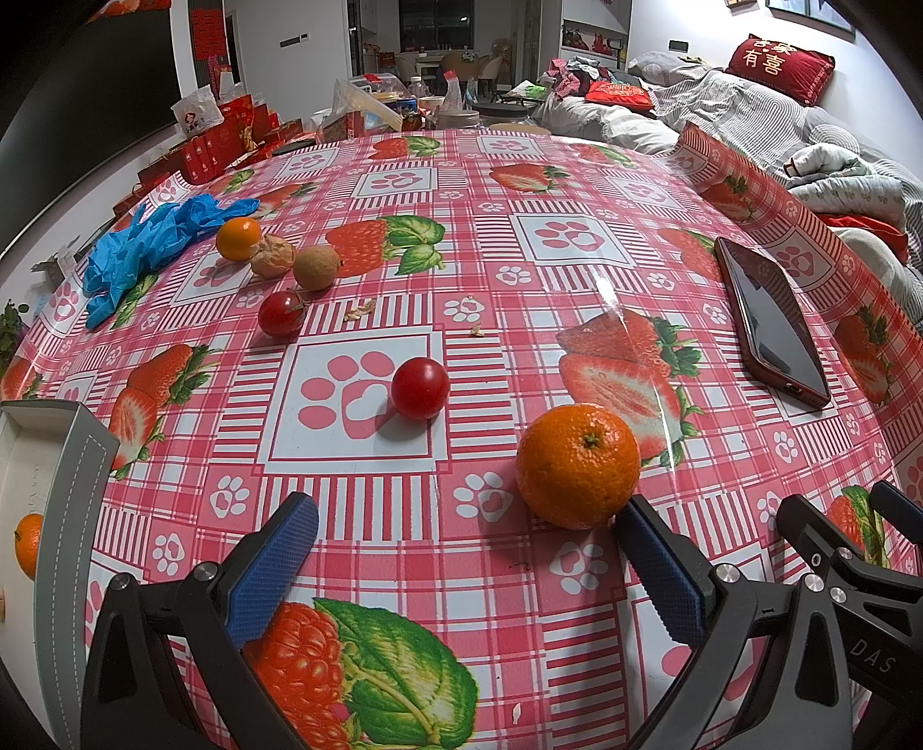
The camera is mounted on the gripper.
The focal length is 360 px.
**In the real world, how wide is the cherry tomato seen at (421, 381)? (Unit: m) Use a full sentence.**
The width of the cherry tomato seen at (421, 381) is 0.021 metres.

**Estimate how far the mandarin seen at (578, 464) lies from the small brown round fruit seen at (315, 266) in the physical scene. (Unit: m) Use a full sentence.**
From the small brown round fruit seen at (315, 266) to the mandarin seen at (578, 464) it is 0.162 metres.

